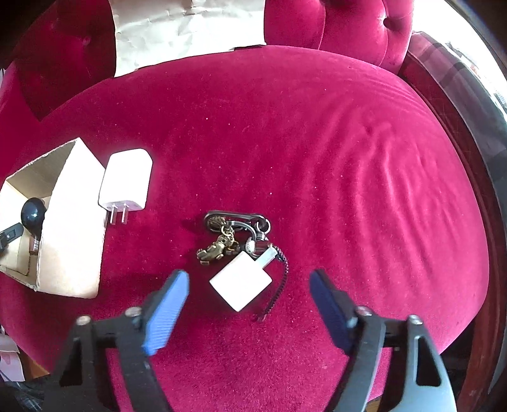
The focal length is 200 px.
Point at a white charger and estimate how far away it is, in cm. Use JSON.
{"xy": [125, 182], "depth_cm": 13.9}
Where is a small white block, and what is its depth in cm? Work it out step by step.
Location: (241, 279)
Edge pixels: (226, 265), (255, 297)
Apparent span = sqrt((255 - 226)^2 + (297 - 265)^2) = 43 px
Real span: about 2.6 cm
Depth = focal length * real span / apparent span = 200 * 2.6 / 43 = 12.1 cm
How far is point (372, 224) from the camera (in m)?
0.158
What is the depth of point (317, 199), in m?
0.162
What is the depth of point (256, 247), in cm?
13.4
